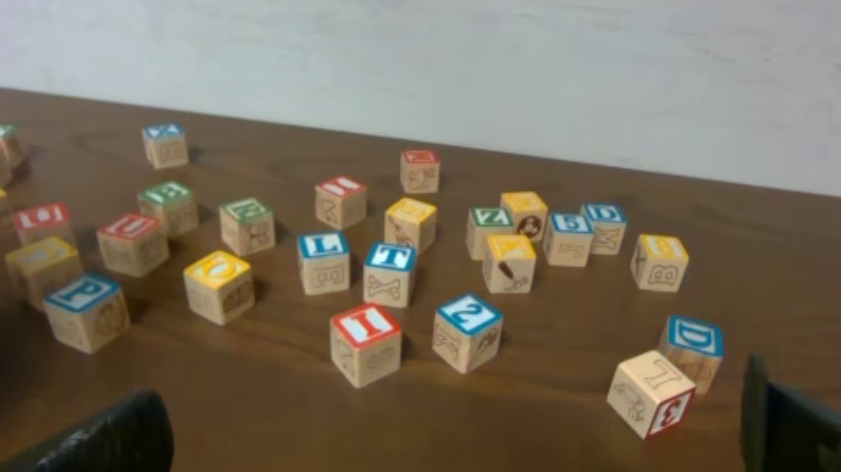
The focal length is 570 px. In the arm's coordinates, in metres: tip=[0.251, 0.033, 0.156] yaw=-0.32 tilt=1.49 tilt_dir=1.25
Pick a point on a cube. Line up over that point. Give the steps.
Cube: pixel (654, 388)
Spot straight below the gripper: below the image
Error right in the image ≈ 0.113 m
Error up in the image ≈ 0.154 m
Image right, in the arm's axes = (cos(yaw), sin(yaw)) = (cos(-0.32), sin(-0.32)) = (0.949, -0.315)
Image up, in the arm's axes = (-sin(yaw), cos(yaw)) = (0.315, 0.949)
Move = error right × image right + error up × image up = 0.113 × (0.949, -0.315) + 0.154 × (0.315, 0.949) = (0.156, 0.111) m
New position = tip + move = (0.251, 0.033) + (0.156, 0.111) = (0.407, 0.144) m
Length of the move = √(0.156² + 0.111²) = 0.191 m
Lined up before the move (within 0.02 m)? 0.191 ≥ 0.02, so no
